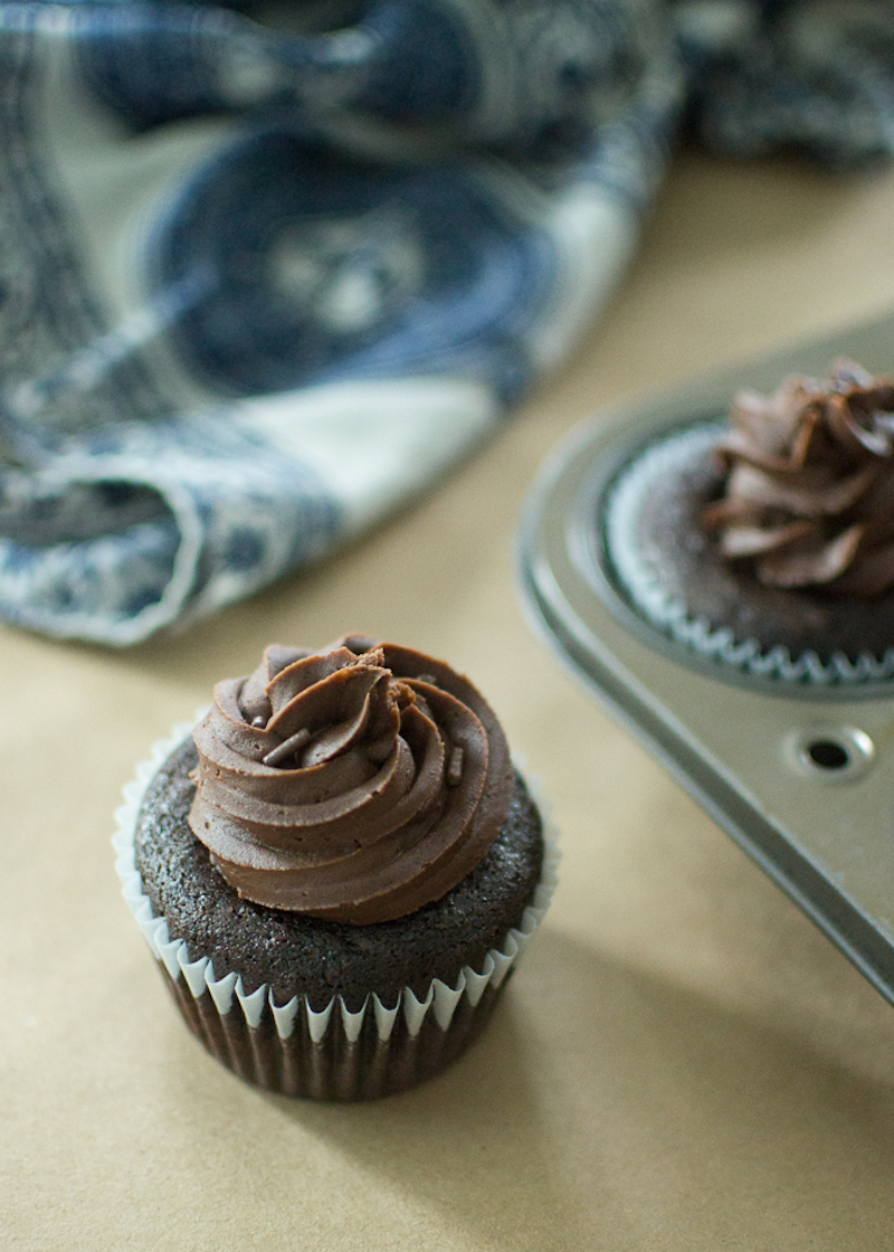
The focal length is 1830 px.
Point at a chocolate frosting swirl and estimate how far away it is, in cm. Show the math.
Position in the image: (350, 780)
Opposite edges: (197, 790), (510, 770)
Size in pixels = √((510 − 197)² + (790 − 770)²) = 314 px
Real size ≈ 4.8 cm
Depth = focal length × real size ÷ size in pixels = 1830 × 4.8 ÷ 314 = 28.0 cm
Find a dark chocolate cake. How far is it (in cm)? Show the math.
Position in the image: (319, 938)
Opposite edges: (145, 889), (517, 923)
Size in pixels = √((517 − 145)² + (923 − 889)²) = 374 px
Real size ≈ 5.8 cm
Depth = focal length × real size ÷ size in pixels = 1830 × 5.8 ÷ 374 = 28.4 cm
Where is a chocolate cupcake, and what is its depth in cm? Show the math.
Position in the image: (336, 869)
Opposite edges: (319, 1098), (355, 636)
Size in pixels = √((355 − 319)² + (1098 − 636)²) = 463 px
Real size ≈ 7.2 cm
Depth = focal length × real size ÷ size in pixels = 1830 × 7.2 ÷ 463 = 28.5 cm
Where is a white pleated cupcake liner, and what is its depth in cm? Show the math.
Position in the image: (300, 1008)
Opposite edges: (142, 929), (491, 997)
Size in pixels = √((491 − 142)² + (997 − 929)²) = 356 px
Real size ≈ 5.6 cm
Depth = focal length × real size ÷ size in pixels = 1830 × 5.6 ÷ 356 = 28.8 cm
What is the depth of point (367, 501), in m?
0.411
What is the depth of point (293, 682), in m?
0.283
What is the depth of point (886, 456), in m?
0.341
